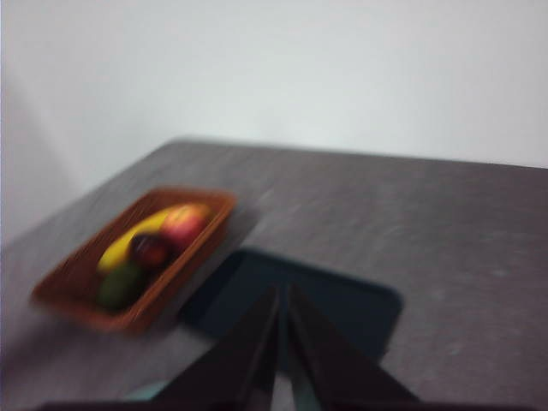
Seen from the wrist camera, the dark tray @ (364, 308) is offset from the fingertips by 10.5 cm to the right.
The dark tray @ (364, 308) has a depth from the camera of 48.9 cm.
